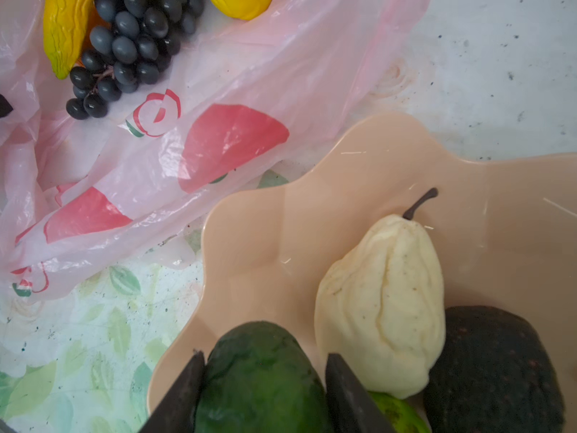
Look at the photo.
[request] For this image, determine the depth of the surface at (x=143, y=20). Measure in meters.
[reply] 0.192 meters
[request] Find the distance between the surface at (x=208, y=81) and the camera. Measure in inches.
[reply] 8.8 inches
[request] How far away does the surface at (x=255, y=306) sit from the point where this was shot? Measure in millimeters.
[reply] 152 millimeters
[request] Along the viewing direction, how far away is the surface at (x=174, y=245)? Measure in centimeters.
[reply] 19.8 centimeters
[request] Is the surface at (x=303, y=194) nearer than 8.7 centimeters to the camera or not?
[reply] no
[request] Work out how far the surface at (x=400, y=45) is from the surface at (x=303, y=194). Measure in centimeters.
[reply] 15.5 centimeters
